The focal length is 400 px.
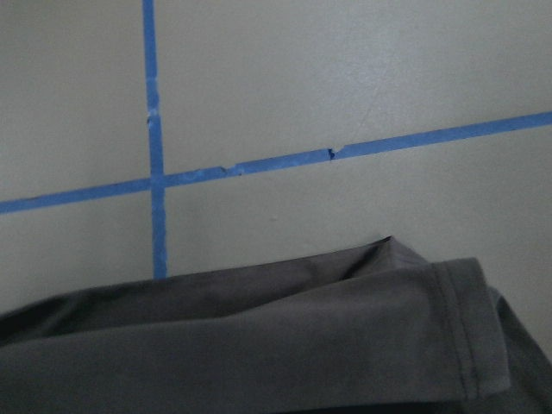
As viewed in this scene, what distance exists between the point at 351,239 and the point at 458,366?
97mm

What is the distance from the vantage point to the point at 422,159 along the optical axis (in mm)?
281

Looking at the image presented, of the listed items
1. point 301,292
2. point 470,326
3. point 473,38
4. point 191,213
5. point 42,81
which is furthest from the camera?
point 42,81

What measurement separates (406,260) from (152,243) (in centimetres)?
17.0

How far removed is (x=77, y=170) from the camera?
30.2cm

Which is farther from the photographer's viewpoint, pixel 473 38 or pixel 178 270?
pixel 473 38

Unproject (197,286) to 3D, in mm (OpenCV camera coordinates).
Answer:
(-52, 53, 261)

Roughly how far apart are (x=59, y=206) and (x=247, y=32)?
204 mm

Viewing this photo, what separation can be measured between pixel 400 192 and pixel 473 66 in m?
0.122

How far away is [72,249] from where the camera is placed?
0.918 feet

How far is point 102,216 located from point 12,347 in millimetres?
97

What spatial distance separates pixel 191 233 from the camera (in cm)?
27.7

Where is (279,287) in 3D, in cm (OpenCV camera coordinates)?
(0.2, 5.3, 25.8)

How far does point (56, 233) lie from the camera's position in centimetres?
28.5

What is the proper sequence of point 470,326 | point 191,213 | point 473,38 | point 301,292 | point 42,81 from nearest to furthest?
point 470,326, point 301,292, point 191,213, point 473,38, point 42,81

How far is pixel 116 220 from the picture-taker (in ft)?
0.935

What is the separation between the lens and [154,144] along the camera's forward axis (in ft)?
0.998

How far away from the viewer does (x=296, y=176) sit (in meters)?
0.285

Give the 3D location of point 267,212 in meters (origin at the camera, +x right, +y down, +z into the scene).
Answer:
(-0.006, 0.005, 0.278)

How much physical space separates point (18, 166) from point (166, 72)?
0.449 feet

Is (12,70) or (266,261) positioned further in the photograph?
(12,70)

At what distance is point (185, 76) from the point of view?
12.77 inches

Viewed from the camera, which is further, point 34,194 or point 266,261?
point 34,194
